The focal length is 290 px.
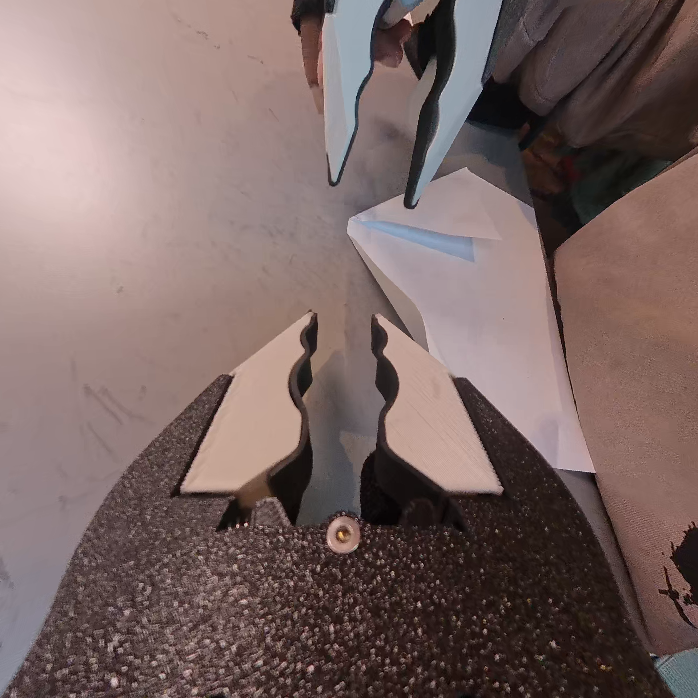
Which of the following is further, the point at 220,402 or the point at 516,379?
the point at 516,379

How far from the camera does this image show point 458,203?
282 millimetres

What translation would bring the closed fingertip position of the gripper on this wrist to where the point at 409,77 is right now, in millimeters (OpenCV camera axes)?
(67, -286, 172)

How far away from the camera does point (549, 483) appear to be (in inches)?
2.55

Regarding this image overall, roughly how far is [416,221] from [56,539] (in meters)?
0.281

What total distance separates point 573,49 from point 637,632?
451mm

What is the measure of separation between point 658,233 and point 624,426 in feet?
0.505

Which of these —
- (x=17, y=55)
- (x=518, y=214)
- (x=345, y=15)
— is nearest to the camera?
(x=345, y=15)

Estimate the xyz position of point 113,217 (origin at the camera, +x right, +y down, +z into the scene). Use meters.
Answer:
(-0.122, -0.068, 0.152)

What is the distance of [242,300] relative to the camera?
0.542 feet

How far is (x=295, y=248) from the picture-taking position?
0.191 m

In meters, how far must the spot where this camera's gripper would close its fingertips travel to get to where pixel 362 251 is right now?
0.083

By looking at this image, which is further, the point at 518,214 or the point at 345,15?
the point at 518,214

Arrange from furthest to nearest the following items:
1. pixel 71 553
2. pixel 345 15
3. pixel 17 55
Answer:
pixel 17 55
pixel 345 15
pixel 71 553

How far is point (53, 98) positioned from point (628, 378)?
40.4 cm

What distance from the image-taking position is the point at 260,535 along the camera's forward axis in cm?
5.2

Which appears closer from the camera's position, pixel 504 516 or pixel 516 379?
pixel 504 516

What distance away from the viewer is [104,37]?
0.185m

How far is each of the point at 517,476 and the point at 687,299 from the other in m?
0.246

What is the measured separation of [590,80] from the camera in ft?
0.900

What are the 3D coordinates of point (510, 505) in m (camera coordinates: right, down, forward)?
(0.033, 0.032, 0.061)

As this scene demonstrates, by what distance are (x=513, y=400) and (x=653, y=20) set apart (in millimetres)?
326

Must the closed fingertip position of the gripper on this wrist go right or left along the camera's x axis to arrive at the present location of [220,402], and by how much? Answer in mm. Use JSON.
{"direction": "left", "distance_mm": 37}

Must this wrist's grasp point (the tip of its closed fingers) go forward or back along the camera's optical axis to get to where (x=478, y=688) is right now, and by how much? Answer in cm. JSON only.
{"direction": "back", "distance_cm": 11.5}

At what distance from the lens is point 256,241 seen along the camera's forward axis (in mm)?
181

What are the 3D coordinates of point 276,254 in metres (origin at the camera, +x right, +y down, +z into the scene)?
(-0.045, -0.059, 0.184)

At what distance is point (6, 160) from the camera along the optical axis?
0.141m
